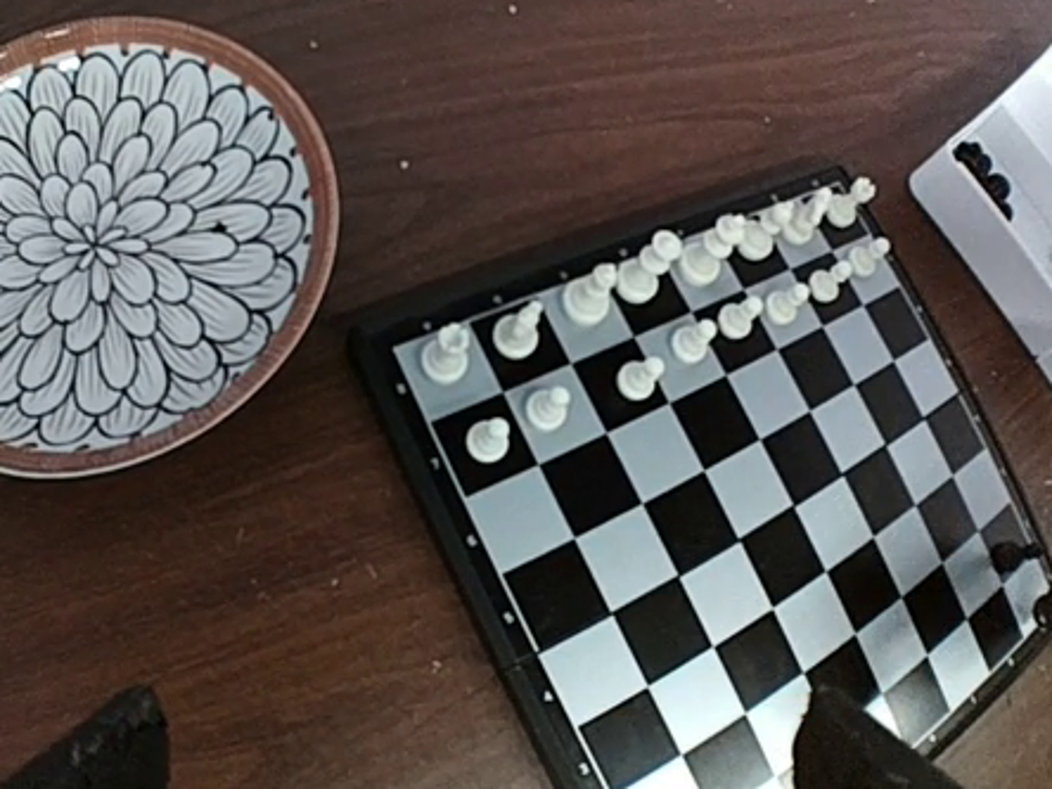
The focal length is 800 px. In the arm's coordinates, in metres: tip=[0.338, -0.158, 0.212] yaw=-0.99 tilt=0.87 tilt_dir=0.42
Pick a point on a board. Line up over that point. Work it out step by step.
Board: at (752, 536)
Where the gripper would land: (383, 694)
Gap right in the picture ≈ 0.147 m
Gap up in the picture ≈ 0.060 m
Picture right, in the arm's axes = (cos(yaw), sin(yaw)) = (cos(-0.99), sin(-0.99)) = (0.549, -0.836)
Picture up, in the arm's axes = (-sin(yaw), cos(yaw)) = (0.836, 0.549)
Move = gap right × picture right + gap up × picture up = 0.147 × (0.549, -0.836) + 0.060 × (0.836, 0.549) = (0.131, -0.090) m
Target = tip + move = (0.338, -0.158) + (0.131, -0.090) = (0.469, -0.248) m
Length of the move = √(0.131² + (-0.090)²) = 0.159 m
Already lined up (within 0.02 m)? 0.159 ≥ 0.02, so no
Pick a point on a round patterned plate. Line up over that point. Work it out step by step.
Round patterned plate: at (100, 223)
Where the gripper would land: (383, 694)
Gap right in the picture ≈ -0.130 m
Gap up in the picture ≈ 0.177 m
Picture right, in the arm's axes = (cos(yaw), sin(yaw)) = (cos(-0.99), sin(-0.99)) = (0.549, -0.836)
Picture up, in the arm's axes = (-sin(yaw), cos(yaw)) = (0.836, 0.549)
Move = gap right × picture right + gap up × picture up = -0.130 × (0.549, -0.836) + 0.177 × (0.836, 0.549) = (0.077, 0.206) m
Target = tip + move = (0.338, -0.158) + (0.077, 0.206) = (0.415, 0.048) m
Length of the move = √(0.077² + 0.206²) = 0.220 m
Already lined up (within 0.02 m)? 0.220 ≥ 0.02, so no
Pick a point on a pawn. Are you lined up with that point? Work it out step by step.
Pawn: at (688, 340)
Where the gripper would land: (383, 694)
Gap right in the picture ≈ 0.119 m
Gap up in the picture ≈ 0.141 m
Picture right, in the arm's axes = (cos(yaw), sin(yaw)) = (cos(-0.99), sin(-0.99)) = (0.549, -0.836)
Picture up, in the arm's axes = (-sin(yaw), cos(yaw)) = (0.836, 0.549)
Move = gap right × picture right + gap up × picture up = 0.119 × (0.549, -0.836) + 0.141 × (0.836, 0.549) = (0.183, -0.022) m
Target = tip + move = (0.338, -0.158) + (0.183, -0.022) = (0.521, -0.180) m
Length of the move = √(0.183² + (-0.022)²) = 0.184 m
Lined up (within 0.02 m)? 0.184 ≥ 0.02, so no
